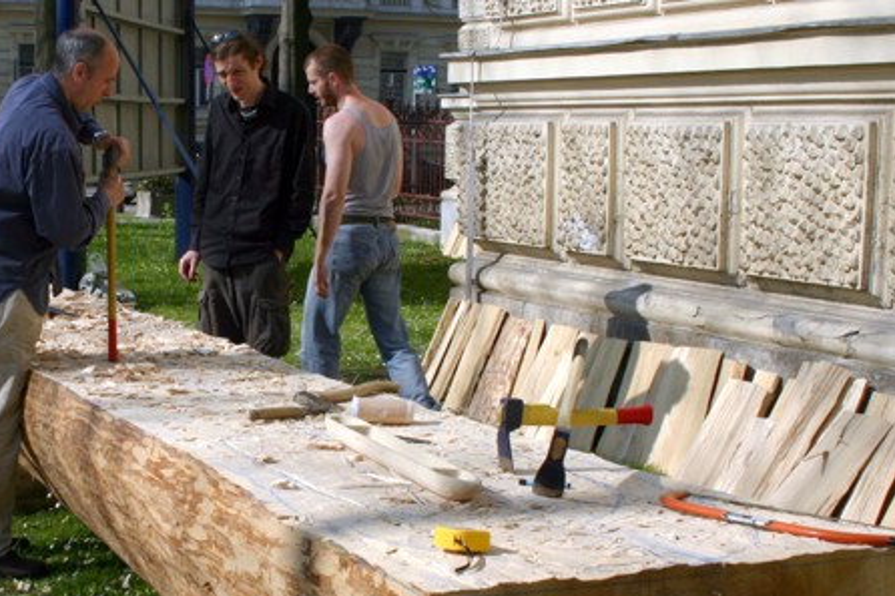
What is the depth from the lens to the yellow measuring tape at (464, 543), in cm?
311.5
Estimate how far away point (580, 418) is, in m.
3.539
